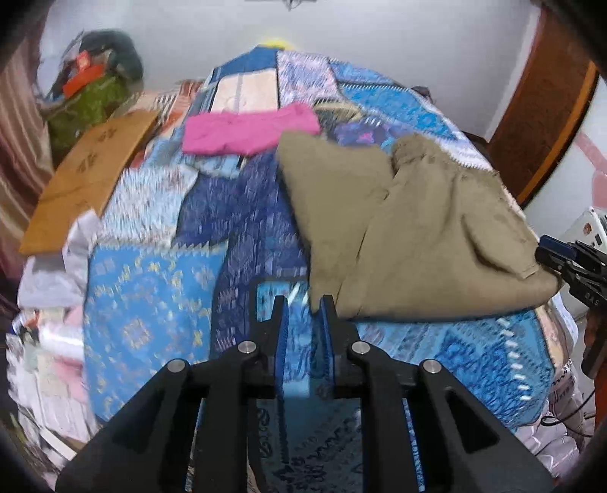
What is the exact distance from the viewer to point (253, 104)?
0.480 meters

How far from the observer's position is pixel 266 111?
1.539 feet

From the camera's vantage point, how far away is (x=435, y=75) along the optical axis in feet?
3.986

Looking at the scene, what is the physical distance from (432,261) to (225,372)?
0.128m

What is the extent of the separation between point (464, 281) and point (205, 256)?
23.5cm

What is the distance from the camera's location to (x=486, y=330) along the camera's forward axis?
123 mm

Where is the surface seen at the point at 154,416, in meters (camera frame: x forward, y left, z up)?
(0.041, 0.042, -0.048)

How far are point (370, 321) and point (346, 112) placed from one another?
400mm

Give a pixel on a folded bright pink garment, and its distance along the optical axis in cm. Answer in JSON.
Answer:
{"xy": [247, 128], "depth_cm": 40.8}

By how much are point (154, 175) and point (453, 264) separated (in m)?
0.359

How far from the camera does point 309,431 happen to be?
0.310 ft

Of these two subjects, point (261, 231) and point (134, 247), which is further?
point (134, 247)

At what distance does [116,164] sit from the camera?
37.4 cm

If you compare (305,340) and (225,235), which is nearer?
(305,340)

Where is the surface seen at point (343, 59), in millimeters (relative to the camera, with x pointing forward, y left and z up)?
(1150, -257, 1211)

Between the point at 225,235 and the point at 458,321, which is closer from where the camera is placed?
the point at 458,321

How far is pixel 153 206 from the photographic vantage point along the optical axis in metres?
0.254

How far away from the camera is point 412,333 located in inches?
4.97
